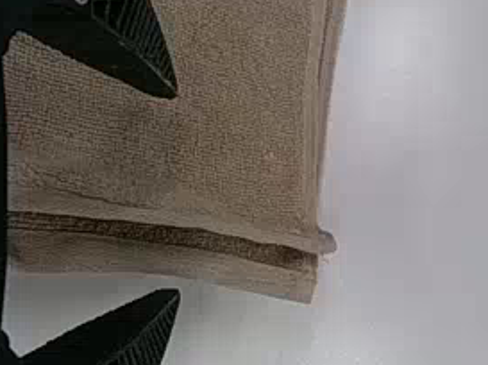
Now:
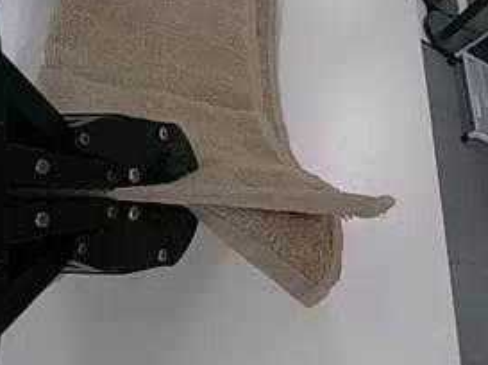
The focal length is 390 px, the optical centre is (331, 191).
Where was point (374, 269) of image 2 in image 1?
[445, 205]
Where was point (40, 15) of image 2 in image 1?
out of view
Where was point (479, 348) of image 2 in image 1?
out of view
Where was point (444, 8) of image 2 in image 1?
out of view
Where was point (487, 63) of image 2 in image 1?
out of view
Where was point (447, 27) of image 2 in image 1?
out of view
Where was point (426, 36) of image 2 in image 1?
out of view
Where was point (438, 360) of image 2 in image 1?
out of view
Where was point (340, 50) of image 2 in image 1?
out of view
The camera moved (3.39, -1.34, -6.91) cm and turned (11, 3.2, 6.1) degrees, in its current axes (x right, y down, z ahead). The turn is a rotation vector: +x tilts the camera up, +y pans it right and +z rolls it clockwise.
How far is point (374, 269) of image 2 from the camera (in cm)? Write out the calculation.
In image 1: (445, 205)
Lens distortion: small
Corrected for the turn = (445, 205) rotated by (-11, -3.2, -6.1) degrees = (429, 269)
Disparity in x = 429 - 374 = 55 px
Pixels from centre = 429 - 331 = 98 px
Depth = (focal length * move right - pixels from centre * move ahead) / disparity = (390 * 3.39 - 98 * (-6.91)) / 55 = (1322.1 - (-677.18)) / 55 = 1999.28 / 55 = 36.4 cm
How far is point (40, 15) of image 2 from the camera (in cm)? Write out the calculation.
In image 1: out of view, so can't triangulate
Estimated depth: about 28.8 cm
